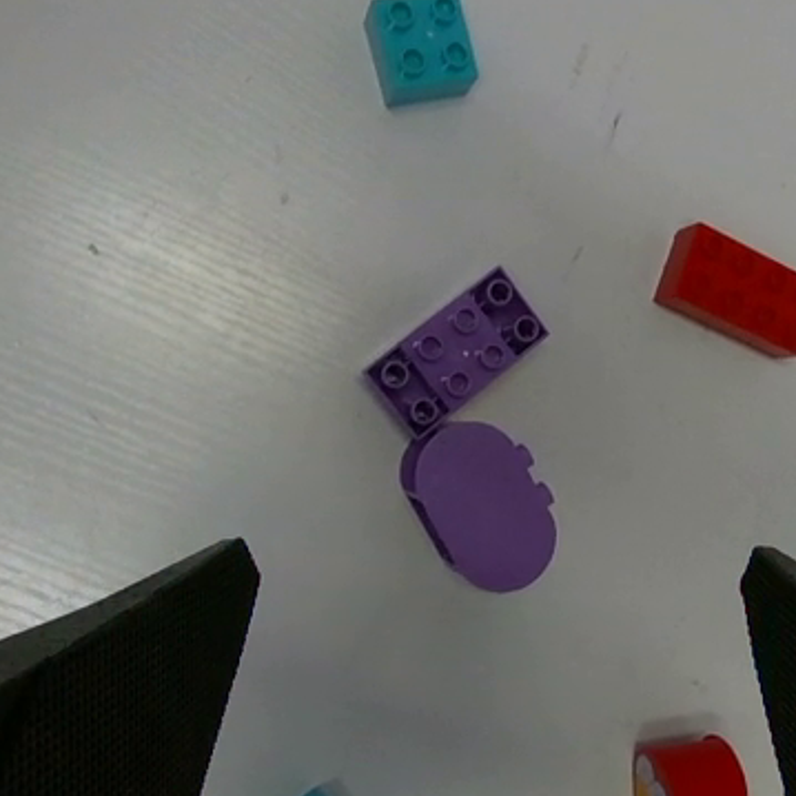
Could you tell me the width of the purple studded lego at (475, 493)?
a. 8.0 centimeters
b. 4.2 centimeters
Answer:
b
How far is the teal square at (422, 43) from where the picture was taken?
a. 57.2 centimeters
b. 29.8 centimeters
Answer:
b
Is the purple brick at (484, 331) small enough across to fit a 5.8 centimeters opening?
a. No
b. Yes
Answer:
b
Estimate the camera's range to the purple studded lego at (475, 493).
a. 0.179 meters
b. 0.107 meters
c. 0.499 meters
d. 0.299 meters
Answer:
d
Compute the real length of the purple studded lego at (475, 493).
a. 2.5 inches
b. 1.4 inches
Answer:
a
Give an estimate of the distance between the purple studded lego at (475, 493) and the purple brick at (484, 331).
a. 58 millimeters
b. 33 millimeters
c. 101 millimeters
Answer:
a
